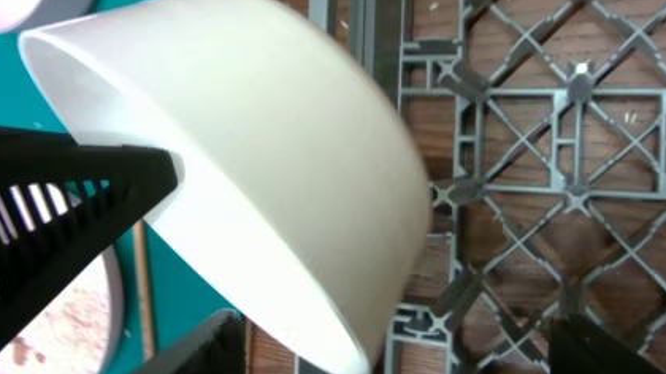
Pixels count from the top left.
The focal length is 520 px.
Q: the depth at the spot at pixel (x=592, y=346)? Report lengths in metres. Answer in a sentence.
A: From where the picture was taken, the spot at pixel (x=592, y=346) is about 0.076 metres away.
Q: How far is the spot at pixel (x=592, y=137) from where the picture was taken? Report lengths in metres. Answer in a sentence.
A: Relative to the camera, the spot at pixel (x=592, y=137) sits at a depth of 0.256 metres.
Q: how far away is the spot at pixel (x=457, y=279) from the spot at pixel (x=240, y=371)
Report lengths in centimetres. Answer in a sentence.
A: Between the spot at pixel (x=240, y=371) and the spot at pixel (x=457, y=279), the distance is 18.4 centimetres.
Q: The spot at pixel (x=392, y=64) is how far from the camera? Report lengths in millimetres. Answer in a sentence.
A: From the lens, the spot at pixel (x=392, y=64) is about 279 millimetres away.
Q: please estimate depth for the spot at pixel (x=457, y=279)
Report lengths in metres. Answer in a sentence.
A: The spot at pixel (x=457, y=279) lies at roughly 0.264 metres from the camera.
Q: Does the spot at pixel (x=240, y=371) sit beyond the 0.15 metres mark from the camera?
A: nope
